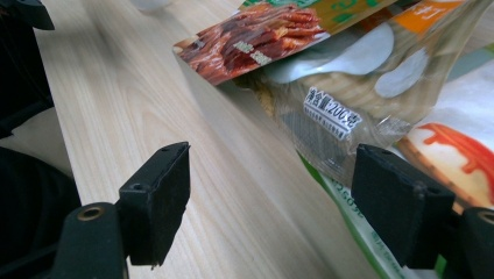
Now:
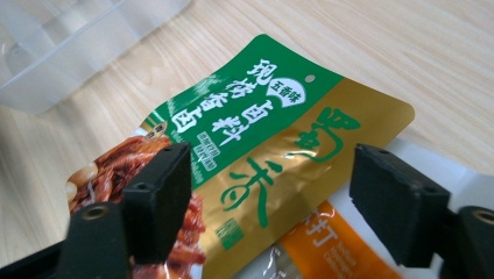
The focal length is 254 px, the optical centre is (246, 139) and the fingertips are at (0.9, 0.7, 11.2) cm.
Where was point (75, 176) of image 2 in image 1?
[179, 43]
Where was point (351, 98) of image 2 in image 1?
out of view
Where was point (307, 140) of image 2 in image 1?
out of view
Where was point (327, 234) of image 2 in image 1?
[434, 12]
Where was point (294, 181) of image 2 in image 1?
out of view
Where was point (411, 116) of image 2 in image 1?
out of view
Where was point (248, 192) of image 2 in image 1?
[355, 2]
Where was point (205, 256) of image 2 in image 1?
[325, 29]
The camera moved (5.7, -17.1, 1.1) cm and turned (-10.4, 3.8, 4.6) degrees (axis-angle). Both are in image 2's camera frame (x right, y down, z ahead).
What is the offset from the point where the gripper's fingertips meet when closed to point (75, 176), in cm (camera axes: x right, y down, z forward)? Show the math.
Same point in image 1: (179, 43)
Lens distortion: small
Without the rotation = (179, 43) rotated by (10.4, -3.8, -4.6) degrees = (143, -10)
Disparity in y = -10 - 176 = -186 px
Pixels from centre = -10 - 139 = -149 px
Depth = (focal length * move down - pixels from centre * move ahead) / disparity = (254 * (-17.1) - (-149) * 1.1) / (-186) = (-4343.4 - (-163.9)) / (-186) = -4179.5 / (-186) = 22.5 cm
Right of the camera ~ -15.3 cm
Down from the camera ~ 3.3 cm
Offset = (right, down, depth) - fingertips = (-15.3, 3.3, 22.5) - (0.9, 0.7, 11.2) = (-16.2, 2.6, 11.3) cm
Is that point where the fingertips would close? no
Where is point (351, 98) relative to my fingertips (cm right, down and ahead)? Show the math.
Same point in image 1: out of view, so can't triangulate
Depth by eye ~ 16.8 cm
Right of the camera = (x - centre x) * depth / focal length = (351 - 246) * 16.8 / 254 = 6.9 cm
Down from the camera = (y - centre y) * depth / focal length = (98 - 139) * 16.8 / 254 = -2.7 cm
Offset = (right, down, depth) - fingertips = (6.9, -2.7, 16.8) - (0.9, 0.7, 11.2) = (6.0, -3.4, 5.6) cm
Is that point where the fingertips would close? no
